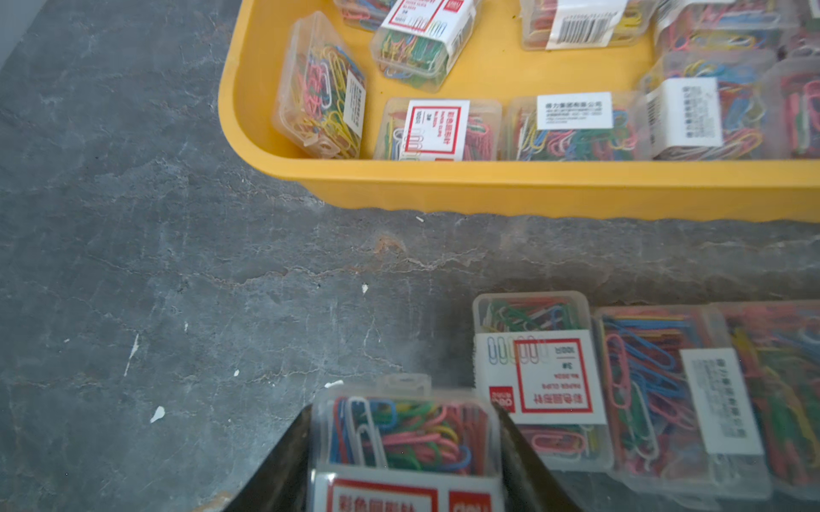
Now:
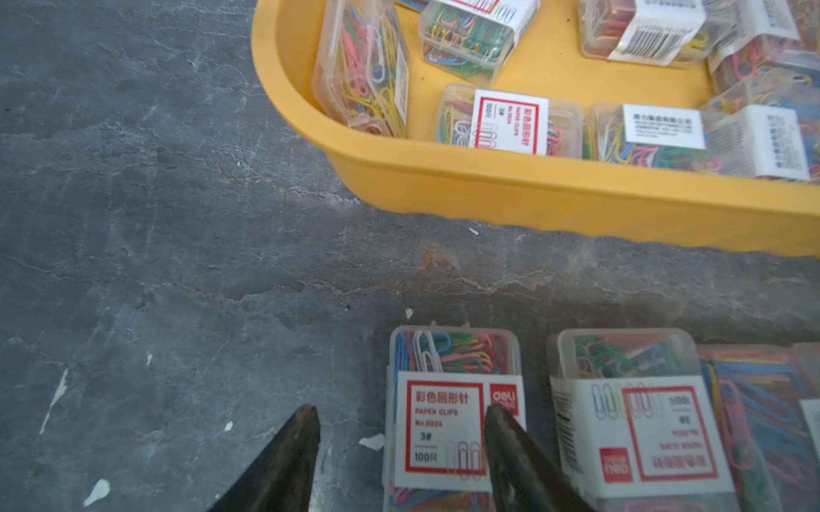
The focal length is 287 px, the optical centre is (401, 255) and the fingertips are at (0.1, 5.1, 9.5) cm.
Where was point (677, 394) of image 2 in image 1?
[563, 345]
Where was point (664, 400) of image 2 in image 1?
[550, 349]
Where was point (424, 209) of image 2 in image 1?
[371, 206]
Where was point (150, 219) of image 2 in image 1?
[185, 227]
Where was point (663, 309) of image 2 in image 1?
[588, 277]
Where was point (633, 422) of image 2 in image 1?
[520, 366]
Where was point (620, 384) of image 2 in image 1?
[512, 337]
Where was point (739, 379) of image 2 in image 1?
[629, 333]
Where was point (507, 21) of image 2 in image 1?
[439, 36]
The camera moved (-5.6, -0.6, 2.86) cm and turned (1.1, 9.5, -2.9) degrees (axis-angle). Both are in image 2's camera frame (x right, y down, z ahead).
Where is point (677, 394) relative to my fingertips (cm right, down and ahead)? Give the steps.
Same point in image 1: (563, 345)
Lens distortion: small
Without the rotation = (563, 345) rotated by (-1.1, -9.5, 2.9) degrees = (501, 351)
Shift in x = 501 − 677 = -176 px
Pixels from centre = 501 − 401 = 100 px
Depth = (focal length × move right − pixels from centre × move ahead) ÷ shift = (287 × (-5.6) − 100 × 2.86) ÷ (-176) = (-1607.2 − 286) ÷ (-176) = -1893.2 ÷ (-176) = 10.8 cm
Right of the camera ≈ 10.4 cm
Down from the camera ≈ 4.9 cm
Offset = (right, down, depth) − fingertips = (10.4, 4.9, 10.8) − (0.1, 5.1, 9.5) = (10.3, -0.2, 1.3) cm
Is that point where the fingertips would close? no
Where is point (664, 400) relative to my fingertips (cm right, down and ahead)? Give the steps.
Same point in image 1: (550, 349)
Lens distortion: small
Without the rotation = (550, 349) rotated by (-1.1, -9.5, 2.9) degrees = (490, 355)
Shift in x = 490 − 664 = -174 px
Pixels from centre = 490 − 401 = 89 px
Depth = (focal length × move right − pixels from centre × move ahead) ÷ shift = (287 × (-5.6) − 89 × 2.86) ÷ (-174) = (-1607.2 − 254.54) ÷ (-174) = -1861.74 ÷ (-174) = 10.7 cm
Right of the camera ≈ 9.8 cm
Down from the camera ≈ 5.1 cm
Offset = (right, down, depth) − fingertips = (9.8, 5.1, 10.7) − (0.1, 5.1, 9.5) = (9.7, 0.0, 1.2) cm
Is that point where the fingertips would close? no
